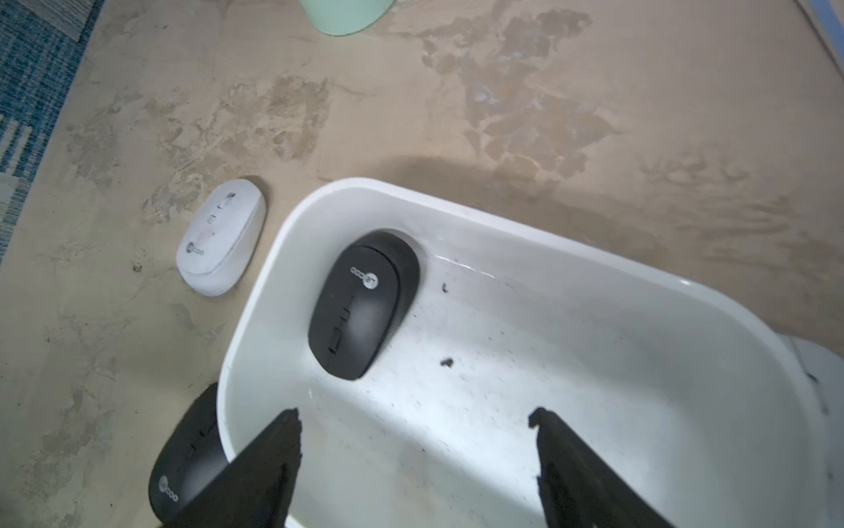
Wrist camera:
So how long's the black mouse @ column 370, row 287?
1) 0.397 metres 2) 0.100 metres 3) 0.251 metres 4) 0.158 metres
2

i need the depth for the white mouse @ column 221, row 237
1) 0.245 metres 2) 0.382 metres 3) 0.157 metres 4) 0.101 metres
1

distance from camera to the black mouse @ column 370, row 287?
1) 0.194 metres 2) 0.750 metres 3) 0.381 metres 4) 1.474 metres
1

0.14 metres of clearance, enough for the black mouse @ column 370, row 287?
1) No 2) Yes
2

